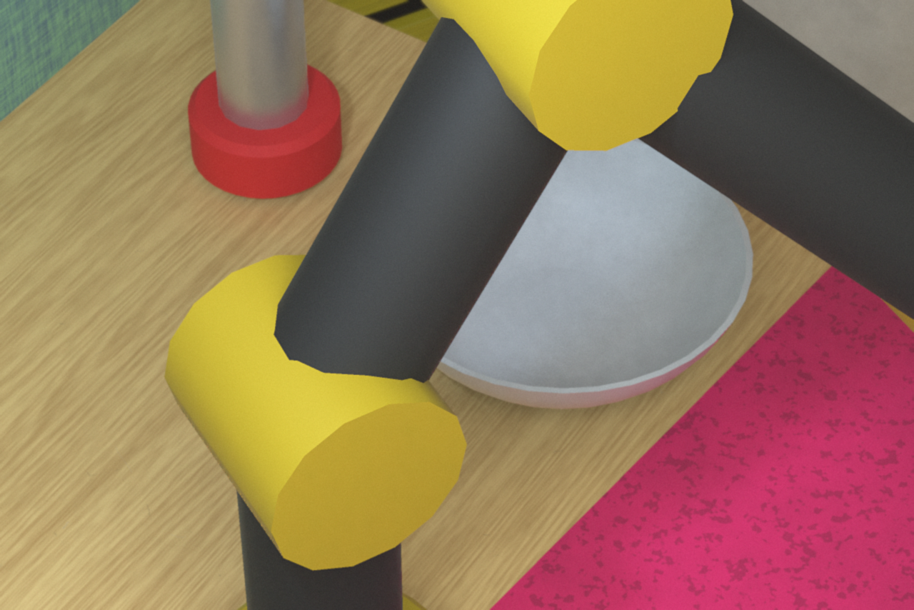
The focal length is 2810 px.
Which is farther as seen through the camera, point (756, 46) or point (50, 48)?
point (50, 48)

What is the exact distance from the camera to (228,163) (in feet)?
4.50

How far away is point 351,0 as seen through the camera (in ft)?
6.71

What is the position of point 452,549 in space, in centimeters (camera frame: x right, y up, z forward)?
(-0.2, -10.7, 122.9)

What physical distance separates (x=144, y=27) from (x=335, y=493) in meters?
0.54

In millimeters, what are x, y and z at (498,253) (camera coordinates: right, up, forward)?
(14, 18, 979)

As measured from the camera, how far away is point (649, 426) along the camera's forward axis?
1.28 m

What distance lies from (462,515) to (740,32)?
35.1cm

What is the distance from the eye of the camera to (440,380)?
1.30 metres

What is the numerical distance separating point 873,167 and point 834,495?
0.29 metres

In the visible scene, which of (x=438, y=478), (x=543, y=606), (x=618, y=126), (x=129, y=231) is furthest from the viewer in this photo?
(x=129, y=231)

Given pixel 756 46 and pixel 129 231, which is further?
pixel 129 231

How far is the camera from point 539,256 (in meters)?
1.35

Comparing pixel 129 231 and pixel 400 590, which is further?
pixel 129 231

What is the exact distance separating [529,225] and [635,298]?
2.57 inches

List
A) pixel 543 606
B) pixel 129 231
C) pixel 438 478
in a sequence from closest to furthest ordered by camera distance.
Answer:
pixel 438 478
pixel 543 606
pixel 129 231

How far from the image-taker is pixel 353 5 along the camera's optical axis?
2.05 m

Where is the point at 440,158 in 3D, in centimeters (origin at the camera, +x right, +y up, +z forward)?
(-0.6, 4.9, 95.2)

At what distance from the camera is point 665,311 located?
1321mm

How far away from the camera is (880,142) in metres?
1.00

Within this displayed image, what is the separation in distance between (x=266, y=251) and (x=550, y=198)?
0.14m

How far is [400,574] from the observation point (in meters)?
1.09

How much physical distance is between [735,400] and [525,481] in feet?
0.35
